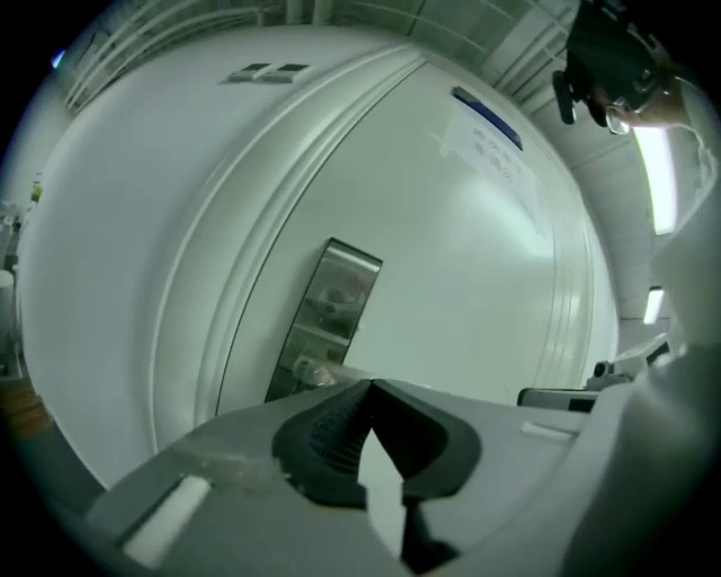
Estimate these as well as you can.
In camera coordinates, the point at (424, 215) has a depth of 224 mm.
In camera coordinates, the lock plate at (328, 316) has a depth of 182 mm.
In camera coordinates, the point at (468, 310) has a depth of 233 mm.
